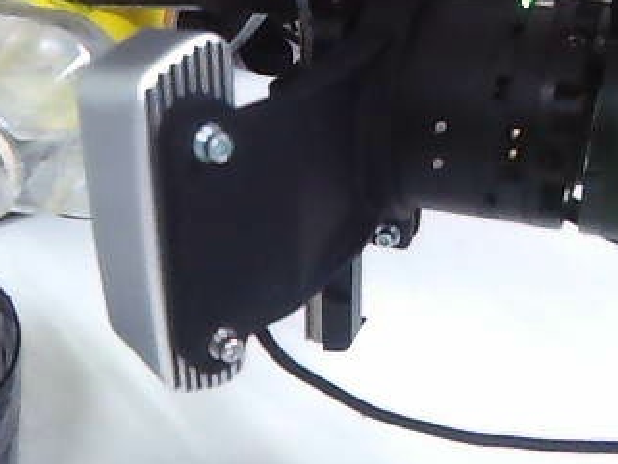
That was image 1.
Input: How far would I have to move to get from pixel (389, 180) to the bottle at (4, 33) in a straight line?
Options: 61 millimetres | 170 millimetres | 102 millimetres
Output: 102 millimetres
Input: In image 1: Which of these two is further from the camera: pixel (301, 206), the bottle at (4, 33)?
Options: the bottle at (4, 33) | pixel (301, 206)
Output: the bottle at (4, 33)
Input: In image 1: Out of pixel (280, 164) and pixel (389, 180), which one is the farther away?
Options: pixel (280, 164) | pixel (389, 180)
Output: pixel (389, 180)
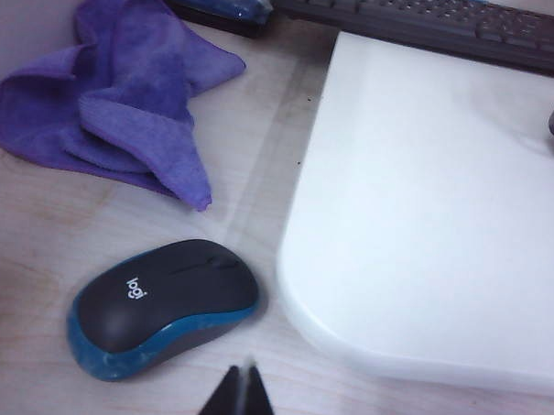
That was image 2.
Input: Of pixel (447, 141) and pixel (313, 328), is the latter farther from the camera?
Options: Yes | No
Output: No
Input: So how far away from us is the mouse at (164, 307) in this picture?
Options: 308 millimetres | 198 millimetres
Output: 198 millimetres
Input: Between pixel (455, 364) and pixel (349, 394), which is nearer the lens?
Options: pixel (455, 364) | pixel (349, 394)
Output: pixel (455, 364)
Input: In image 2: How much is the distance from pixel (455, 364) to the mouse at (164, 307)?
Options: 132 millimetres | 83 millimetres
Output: 132 millimetres
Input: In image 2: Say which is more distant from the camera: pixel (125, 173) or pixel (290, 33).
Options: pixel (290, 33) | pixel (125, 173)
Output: pixel (290, 33)
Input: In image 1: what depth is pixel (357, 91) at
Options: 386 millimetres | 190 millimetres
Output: 190 millimetres
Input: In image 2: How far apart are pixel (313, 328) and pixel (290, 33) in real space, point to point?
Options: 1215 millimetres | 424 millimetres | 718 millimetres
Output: 424 millimetres
